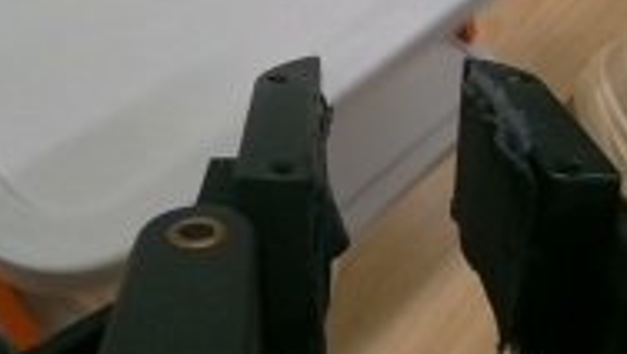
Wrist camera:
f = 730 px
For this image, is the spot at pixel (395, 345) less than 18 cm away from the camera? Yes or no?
no
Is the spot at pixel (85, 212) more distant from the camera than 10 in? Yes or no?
no
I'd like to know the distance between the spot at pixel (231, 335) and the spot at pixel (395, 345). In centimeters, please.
approximately 24.1 cm
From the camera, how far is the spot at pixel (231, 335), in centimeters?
approximately 6.2 cm
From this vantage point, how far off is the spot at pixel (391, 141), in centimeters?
approximately 32.2 cm
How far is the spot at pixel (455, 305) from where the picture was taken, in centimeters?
approximately 30.5 cm
